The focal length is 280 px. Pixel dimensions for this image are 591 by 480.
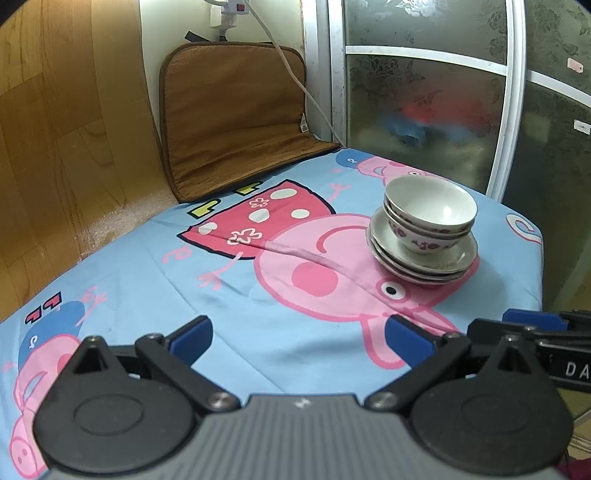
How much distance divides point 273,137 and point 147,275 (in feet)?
1.425

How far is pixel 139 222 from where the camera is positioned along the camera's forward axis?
1.354 feet

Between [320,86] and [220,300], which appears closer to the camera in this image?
[220,300]

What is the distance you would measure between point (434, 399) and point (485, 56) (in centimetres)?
61.4

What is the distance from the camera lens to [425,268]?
22.3 cm

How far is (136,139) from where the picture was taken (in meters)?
0.387

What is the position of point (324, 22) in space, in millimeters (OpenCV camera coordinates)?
(54, -578, 507)

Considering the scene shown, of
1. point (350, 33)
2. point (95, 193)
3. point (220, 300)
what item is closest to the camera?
point (220, 300)

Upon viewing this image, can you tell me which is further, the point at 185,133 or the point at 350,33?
the point at 350,33

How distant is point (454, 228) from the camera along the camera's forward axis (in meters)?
0.208

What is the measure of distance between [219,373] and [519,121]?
0.592m

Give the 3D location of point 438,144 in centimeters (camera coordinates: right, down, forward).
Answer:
(31.4, -25.4, 54.9)

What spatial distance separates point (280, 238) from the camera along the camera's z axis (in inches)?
12.66

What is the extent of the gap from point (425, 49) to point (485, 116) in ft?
0.633

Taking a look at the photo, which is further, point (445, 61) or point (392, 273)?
point (445, 61)

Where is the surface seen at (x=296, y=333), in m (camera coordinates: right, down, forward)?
(-0.005, 0.065, 0.217)

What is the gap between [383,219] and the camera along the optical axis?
286 millimetres

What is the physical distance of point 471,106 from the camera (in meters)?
0.438

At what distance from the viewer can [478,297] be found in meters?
0.239

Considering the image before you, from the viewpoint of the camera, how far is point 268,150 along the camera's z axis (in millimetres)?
568

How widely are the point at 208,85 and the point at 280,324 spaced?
1.462ft

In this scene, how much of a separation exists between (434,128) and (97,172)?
68.8 centimetres

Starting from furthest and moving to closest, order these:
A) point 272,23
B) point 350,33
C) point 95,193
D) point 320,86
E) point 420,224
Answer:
point 320,86
point 350,33
point 272,23
point 95,193
point 420,224
